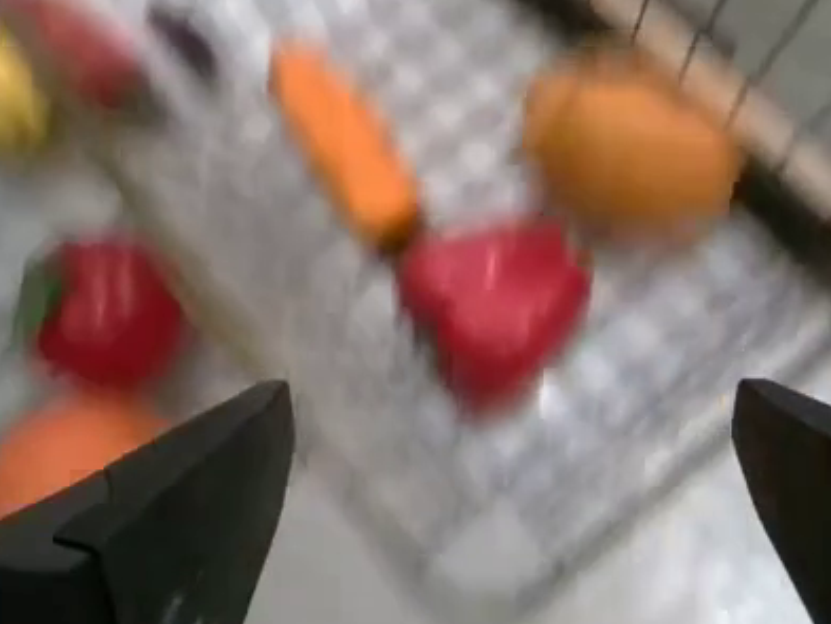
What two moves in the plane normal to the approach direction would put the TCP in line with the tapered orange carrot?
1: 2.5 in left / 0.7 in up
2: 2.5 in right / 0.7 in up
1
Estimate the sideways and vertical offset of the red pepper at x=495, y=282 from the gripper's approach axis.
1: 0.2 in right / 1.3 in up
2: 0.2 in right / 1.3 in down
2
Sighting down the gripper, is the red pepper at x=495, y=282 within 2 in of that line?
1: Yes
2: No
1
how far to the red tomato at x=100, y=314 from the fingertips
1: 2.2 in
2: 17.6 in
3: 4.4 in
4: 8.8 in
4
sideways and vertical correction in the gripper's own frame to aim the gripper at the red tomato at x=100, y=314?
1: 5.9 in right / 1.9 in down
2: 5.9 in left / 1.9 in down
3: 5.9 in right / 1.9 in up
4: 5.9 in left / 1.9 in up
2
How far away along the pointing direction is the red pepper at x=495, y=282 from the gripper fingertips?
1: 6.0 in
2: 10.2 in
1
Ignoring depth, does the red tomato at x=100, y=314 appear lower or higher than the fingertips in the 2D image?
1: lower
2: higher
2
